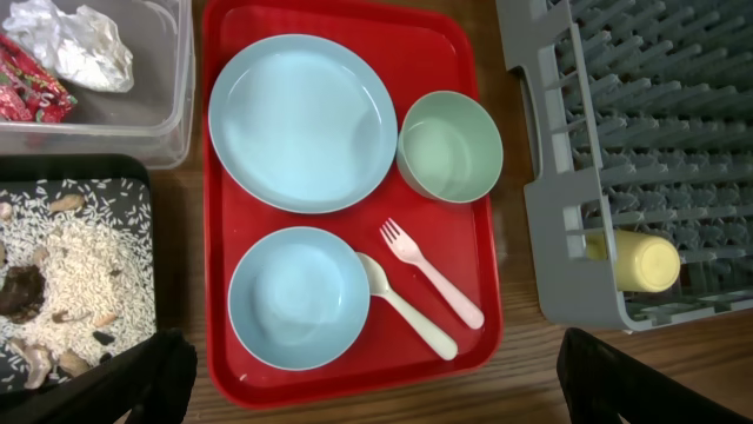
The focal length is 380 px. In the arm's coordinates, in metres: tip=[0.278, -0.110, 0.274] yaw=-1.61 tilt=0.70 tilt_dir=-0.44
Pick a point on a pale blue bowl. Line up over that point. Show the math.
Pale blue bowl: pixel (299, 283)
Spot straight below the gripper: (282, 299)
Offset right in the image ~ 0.015 m
Offset up in the image ~ 0.016 m
Image right, in the arm's axes = (cos(yaw), sin(yaw)) = (cos(-1.61), sin(-1.61)) = (-0.039, -0.999)
Image up, in the arm's axes = (-sin(yaw), cos(yaw)) = (0.999, -0.039)
Move = offset right * image right + offset up * image up = 0.015 * (-0.039, -0.999) + 0.016 * (0.999, -0.039) = (0.015, -0.016) m
Target = tip + move = (0.278, -0.110) + (0.015, -0.016) = (0.293, -0.126) m
Distance to move = sqrt(0.015**2 + (-0.016)**2) = 0.022 m
Lined up before the move (within 0.02 m)? 0.022 >= 0.02, so no
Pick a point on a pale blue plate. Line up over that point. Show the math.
Pale blue plate: pixel (304, 123)
Spot straight below the gripper: (282, 299)
Offset right in the image ~ 0.012 m
Offset up in the image ~ 0.178 m
Image right, in the arm's axes = (cos(yaw), sin(yaw)) = (cos(-1.61), sin(-1.61)) = (-0.039, -0.999)
Image up, in the arm's axes = (-sin(yaw), cos(yaw)) = (0.999, -0.039)
Move = offset right * image right + offset up * image up = 0.012 * (-0.039, -0.999) + 0.178 * (0.999, -0.039) = (0.177, -0.019) m
Target = tip + move = (0.278, -0.110) + (0.177, -0.019) = (0.455, -0.129) m
Distance to move = sqrt(0.177**2 + (-0.019)**2) = 0.178 m
Lined up before the move (within 0.02 m)? 0.178 >= 0.02, so no
